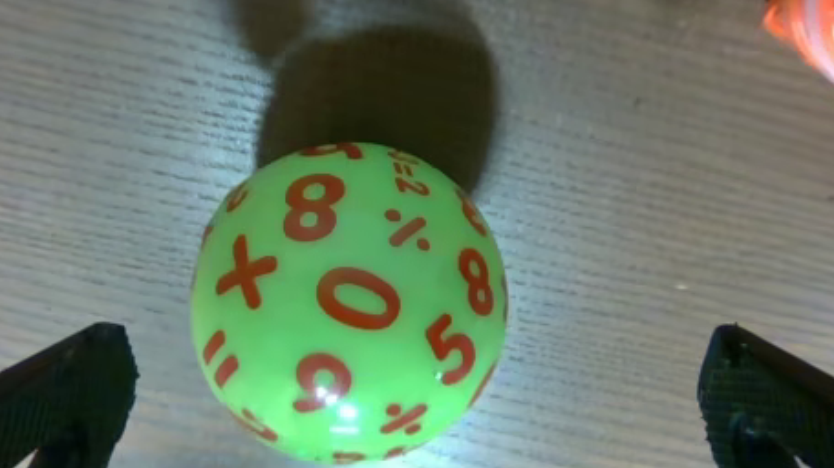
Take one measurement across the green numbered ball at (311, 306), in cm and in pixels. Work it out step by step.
Real size ~ 6.0 cm
Opposite edges: (192, 319), (505, 285)
Size in the image = sqrt((505 - 192)**2 + (319 - 285)**2) = 315 px
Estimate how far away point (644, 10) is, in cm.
13.5
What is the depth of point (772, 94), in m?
0.144
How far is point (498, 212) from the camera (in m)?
0.159
